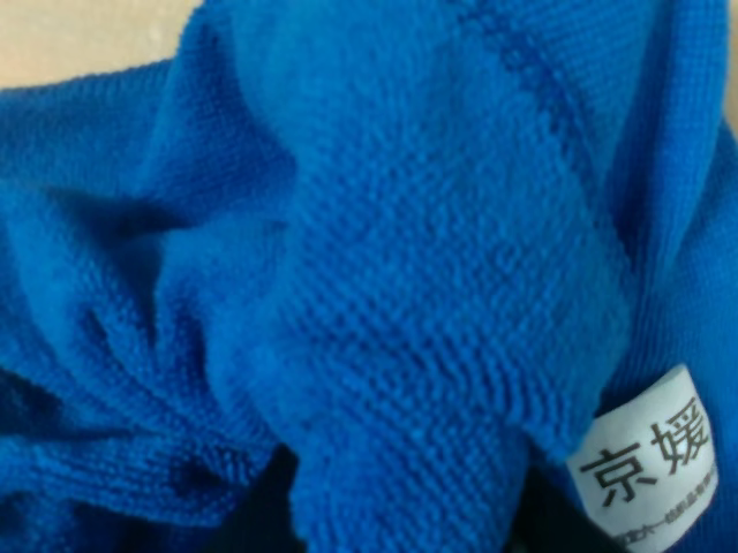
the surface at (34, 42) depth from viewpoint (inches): 6.1
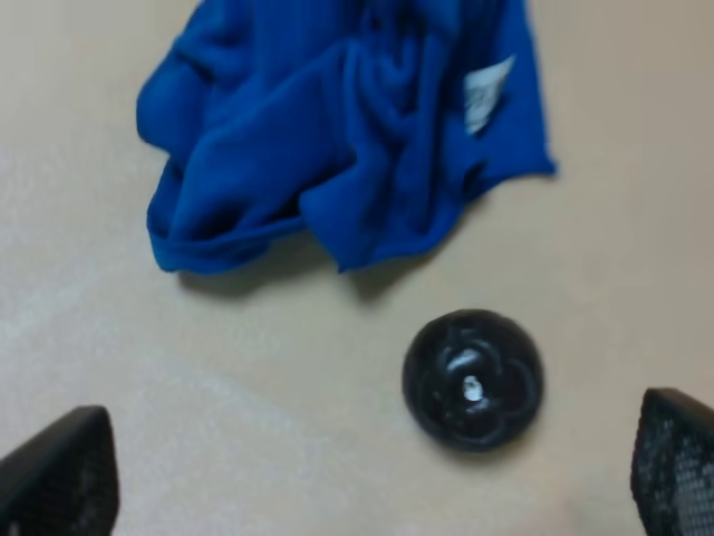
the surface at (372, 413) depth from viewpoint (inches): 11.8
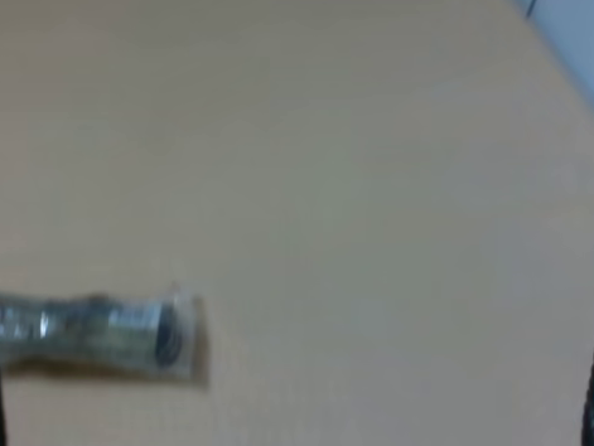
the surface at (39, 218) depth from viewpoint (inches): 18.0
